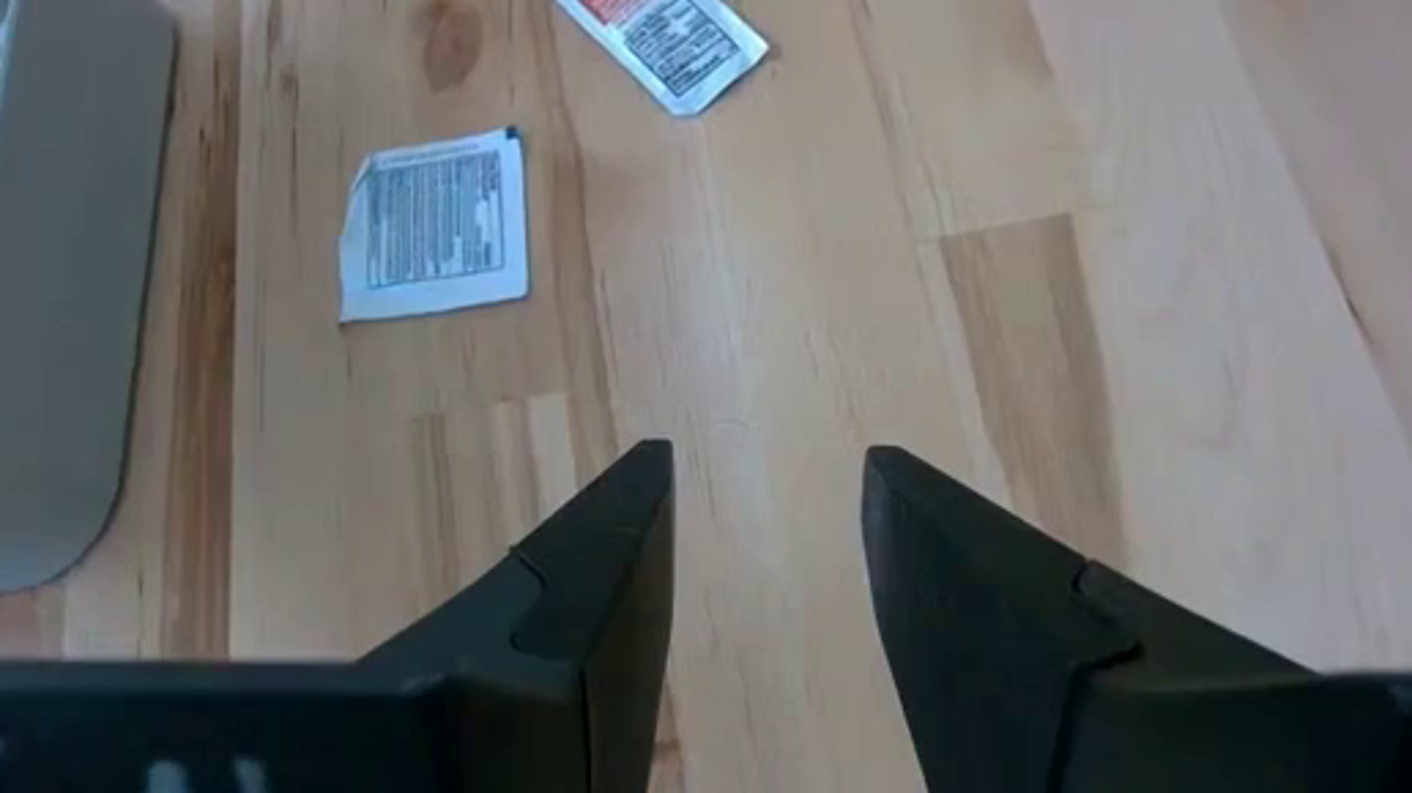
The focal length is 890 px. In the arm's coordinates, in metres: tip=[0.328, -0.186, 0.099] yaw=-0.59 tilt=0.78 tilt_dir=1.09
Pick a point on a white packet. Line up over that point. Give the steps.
White packet: pixel (674, 34)
Where the gripper would land: (798, 600)
Error right in the picture ≈ -0.026 m
Error up in the picture ≈ 0.149 m
Picture right, in the arm's axes = (cos(yaw), sin(yaw)) = (cos(-0.59), sin(-0.59)) = (0.831, -0.556)
Picture up, in the arm's axes = (-sin(yaw), cos(yaw)) = (0.556, 0.831)
Move = error right × picture right + error up × picture up = -0.026 × (0.831, -0.556) + 0.149 × (0.556, 0.831) = (0.061, 0.138) m
New position = tip + move = (0.328, -0.186) + (0.061, 0.138) = (0.389, -0.048) m
Distance to move = √(0.061² + 0.138²) = 0.151 m
Lined up already (within 0.02 m)? 0.151 ≥ 0.02, so no
